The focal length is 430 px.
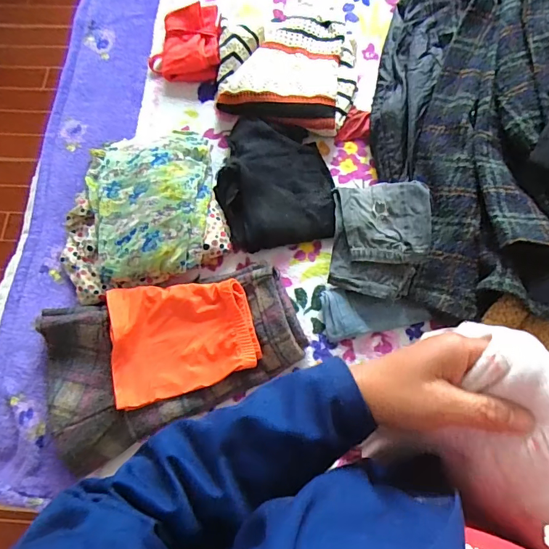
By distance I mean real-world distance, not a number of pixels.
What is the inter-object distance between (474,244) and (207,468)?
505 millimetres

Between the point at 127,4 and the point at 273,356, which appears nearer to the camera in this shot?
the point at 273,356

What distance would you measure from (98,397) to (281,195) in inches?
16.44

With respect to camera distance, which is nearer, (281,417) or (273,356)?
(281,417)

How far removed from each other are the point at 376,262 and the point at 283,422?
41.4 centimetres

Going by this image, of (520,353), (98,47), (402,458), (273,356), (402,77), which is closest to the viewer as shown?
(520,353)

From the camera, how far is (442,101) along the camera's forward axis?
71.4 cm

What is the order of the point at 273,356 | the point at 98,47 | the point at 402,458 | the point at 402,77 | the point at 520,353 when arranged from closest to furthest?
the point at 520,353 < the point at 402,458 < the point at 273,356 < the point at 402,77 < the point at 98,47

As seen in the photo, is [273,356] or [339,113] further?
[339,113]

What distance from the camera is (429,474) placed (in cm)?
33.1

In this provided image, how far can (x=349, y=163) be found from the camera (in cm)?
77.2

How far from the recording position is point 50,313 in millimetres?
660

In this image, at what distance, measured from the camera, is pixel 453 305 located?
613 millimetres

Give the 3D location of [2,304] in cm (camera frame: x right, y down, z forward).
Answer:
(-45.3, 5.1, 71.6)

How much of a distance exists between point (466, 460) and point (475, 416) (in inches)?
2.20

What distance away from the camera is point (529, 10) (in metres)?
0.682

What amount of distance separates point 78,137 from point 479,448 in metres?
0.804

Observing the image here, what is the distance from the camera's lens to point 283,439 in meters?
0.272

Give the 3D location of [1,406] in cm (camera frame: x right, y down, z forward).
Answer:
(-41.8, 20.2, 65.5)

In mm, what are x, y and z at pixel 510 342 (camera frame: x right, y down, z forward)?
(147, 43, 262)

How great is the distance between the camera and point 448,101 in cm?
70.6

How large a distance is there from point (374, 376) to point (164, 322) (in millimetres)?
449

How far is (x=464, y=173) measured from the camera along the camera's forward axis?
0.653 m
